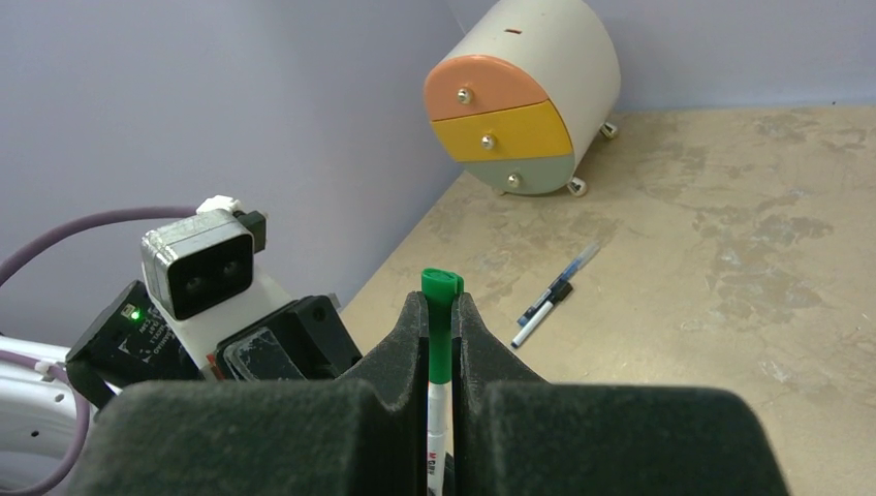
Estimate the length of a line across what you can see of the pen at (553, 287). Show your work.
Real span ≈ 14.5 cm
Edge pixels: (518, 323), (597, 244)
Span in the image = √((597 - 518)² + (323 - 244)²) = 112 px
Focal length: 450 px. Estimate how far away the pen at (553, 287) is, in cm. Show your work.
Depth = focal length · real span / span in the image = 450 · 14.5 / 112 = 58.3 cm
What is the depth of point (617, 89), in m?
0.642
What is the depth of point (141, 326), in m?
0.245
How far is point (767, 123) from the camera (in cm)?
55.0
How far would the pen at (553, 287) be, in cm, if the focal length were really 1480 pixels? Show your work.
Depth = focal length · real span / span in the image = 1480 · 14.5 / 112 = 191.6 cm
